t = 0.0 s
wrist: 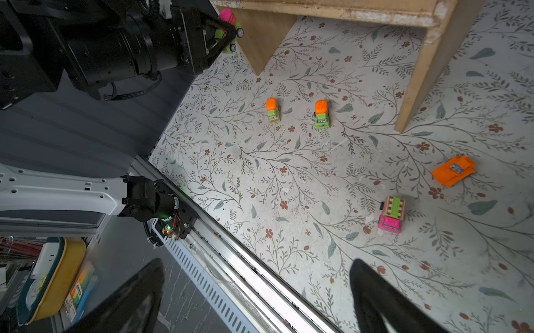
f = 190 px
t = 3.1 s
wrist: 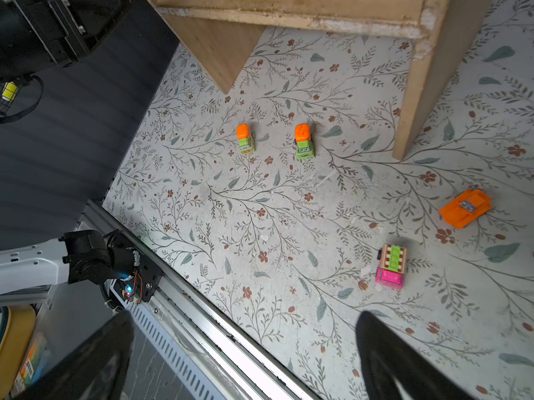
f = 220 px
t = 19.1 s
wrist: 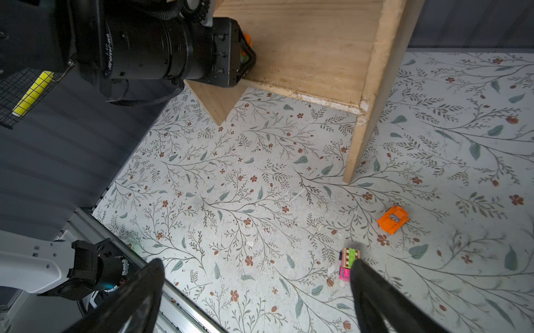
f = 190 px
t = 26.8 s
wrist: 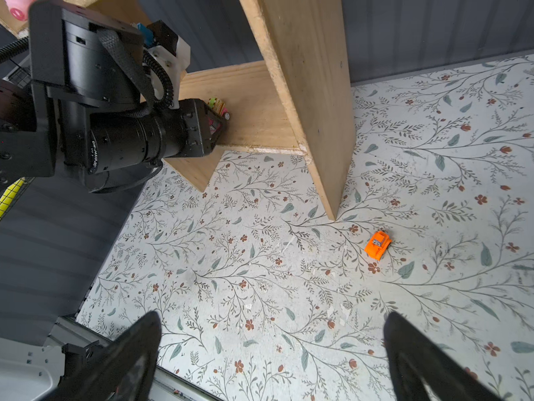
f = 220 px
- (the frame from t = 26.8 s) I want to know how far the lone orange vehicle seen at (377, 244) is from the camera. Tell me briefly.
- Looks like 14.9 in.
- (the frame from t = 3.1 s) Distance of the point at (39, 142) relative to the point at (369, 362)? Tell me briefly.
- About 30.5 in apart.
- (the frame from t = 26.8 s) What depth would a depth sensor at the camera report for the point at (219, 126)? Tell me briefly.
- 14.0 in.
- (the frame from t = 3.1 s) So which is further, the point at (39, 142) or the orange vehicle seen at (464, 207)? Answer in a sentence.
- The point at (39, 142) sits farther back.
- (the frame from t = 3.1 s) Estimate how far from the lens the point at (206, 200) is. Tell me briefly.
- 18.5 in from the camera.
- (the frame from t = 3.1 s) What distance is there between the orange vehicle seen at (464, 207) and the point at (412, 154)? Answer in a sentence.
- I get 3.7 in.
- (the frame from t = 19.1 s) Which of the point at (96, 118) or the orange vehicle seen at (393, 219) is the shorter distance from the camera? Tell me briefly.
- Closer: the orange vehicle seen at (393, 219)
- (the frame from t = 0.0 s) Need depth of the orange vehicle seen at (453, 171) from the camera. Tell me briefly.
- 10.8 in or so.
